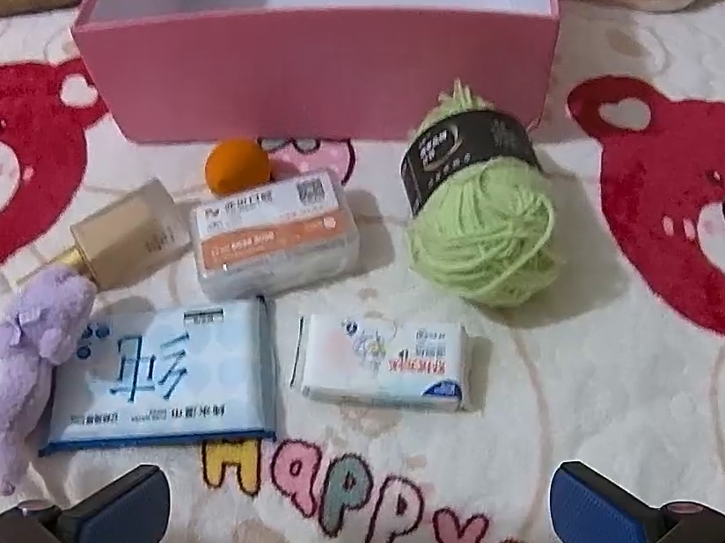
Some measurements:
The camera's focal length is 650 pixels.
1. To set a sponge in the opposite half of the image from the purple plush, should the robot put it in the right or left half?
Right.
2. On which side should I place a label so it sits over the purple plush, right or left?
Left.
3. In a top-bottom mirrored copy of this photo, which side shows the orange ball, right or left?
Left.
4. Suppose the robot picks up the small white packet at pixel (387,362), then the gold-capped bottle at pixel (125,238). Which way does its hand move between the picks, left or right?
Left.
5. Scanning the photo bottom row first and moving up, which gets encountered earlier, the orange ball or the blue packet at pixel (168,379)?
The blue packet.
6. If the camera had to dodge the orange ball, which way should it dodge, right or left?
Right.
